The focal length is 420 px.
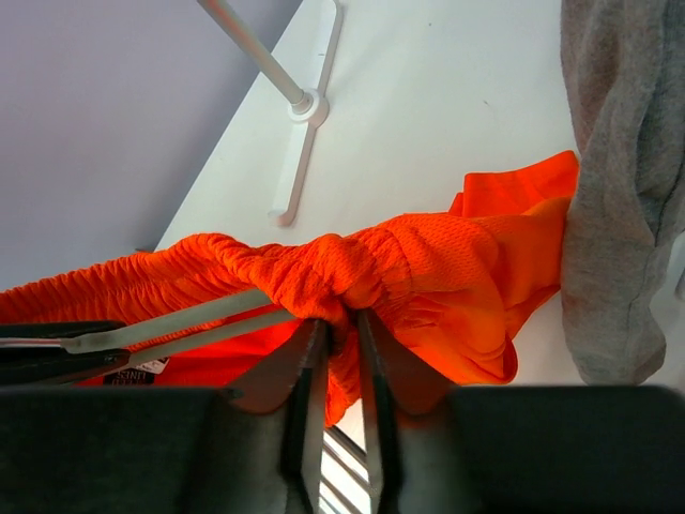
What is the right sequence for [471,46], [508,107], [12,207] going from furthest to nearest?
[12,207] > [471,46] > [508,107]

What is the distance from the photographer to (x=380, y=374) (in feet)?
0.286

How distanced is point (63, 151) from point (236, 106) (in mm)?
289

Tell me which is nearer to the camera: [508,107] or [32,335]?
[32,335]

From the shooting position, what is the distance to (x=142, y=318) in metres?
0.180

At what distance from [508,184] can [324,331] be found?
38.4 cm

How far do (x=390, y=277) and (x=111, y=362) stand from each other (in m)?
0.114

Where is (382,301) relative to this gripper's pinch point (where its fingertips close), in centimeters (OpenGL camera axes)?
(1.5, 0.5, -0.4)

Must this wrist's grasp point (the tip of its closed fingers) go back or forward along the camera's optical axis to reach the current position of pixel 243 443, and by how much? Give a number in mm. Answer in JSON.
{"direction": "back", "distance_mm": 105}

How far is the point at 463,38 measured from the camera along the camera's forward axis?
54.6 cm

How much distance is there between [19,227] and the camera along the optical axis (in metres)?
0.596

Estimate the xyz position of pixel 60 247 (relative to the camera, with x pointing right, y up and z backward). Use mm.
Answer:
(-450, 22, -651)

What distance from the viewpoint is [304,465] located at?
0.225 feet

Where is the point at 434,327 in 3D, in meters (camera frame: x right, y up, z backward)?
(0.038, -0.029, -0.185)

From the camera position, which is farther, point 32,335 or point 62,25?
point 62,25

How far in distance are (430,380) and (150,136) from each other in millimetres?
715

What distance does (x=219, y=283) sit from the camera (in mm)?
177

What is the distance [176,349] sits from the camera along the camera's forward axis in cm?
17.9

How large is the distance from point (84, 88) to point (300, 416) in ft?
2.206

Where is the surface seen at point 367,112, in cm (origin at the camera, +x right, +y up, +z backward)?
(2.9, 20.8, -58.6)

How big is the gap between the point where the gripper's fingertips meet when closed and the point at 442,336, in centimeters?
6.2

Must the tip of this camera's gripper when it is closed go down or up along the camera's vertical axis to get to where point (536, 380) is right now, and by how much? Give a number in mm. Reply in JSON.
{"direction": "down", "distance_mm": 97}

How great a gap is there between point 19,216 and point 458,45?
65.2 cm

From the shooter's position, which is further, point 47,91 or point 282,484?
point 47,91

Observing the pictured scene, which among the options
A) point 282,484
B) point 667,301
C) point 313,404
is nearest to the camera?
point 282,484

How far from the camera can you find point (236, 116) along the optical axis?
0.713m

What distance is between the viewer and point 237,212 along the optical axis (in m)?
0.654
